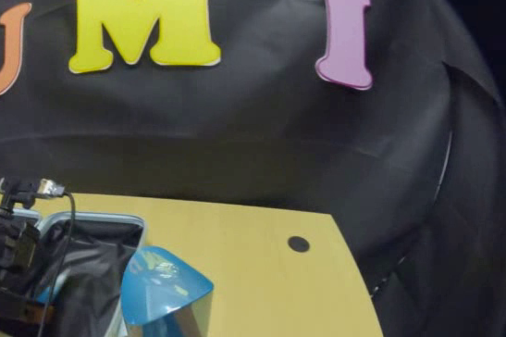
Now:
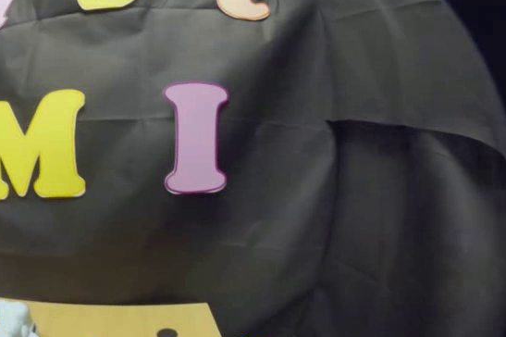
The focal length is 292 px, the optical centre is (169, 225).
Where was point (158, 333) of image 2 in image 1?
[289, 241]
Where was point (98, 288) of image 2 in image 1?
[213, 182]
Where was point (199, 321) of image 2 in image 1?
[330, 234]
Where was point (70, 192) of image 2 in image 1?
[200, 60]
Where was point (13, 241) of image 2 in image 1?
[111, 121]
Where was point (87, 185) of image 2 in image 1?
[222, 54]
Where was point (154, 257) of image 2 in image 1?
[288, 151]
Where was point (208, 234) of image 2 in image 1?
[348, 134]
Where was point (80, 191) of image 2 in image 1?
[214, 60]
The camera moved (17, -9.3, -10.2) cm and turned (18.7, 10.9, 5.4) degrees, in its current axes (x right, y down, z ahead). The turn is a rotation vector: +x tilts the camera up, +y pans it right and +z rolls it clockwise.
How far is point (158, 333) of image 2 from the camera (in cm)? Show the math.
Match in image 1: (289, 241)
Lens distortion: too large to triangulate
Depth: about 66.5 cm
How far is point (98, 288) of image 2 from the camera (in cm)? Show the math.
Match in image 1: (213, 182)
Lens distortion: too large to triangulate
Depth: about 78.5 cm
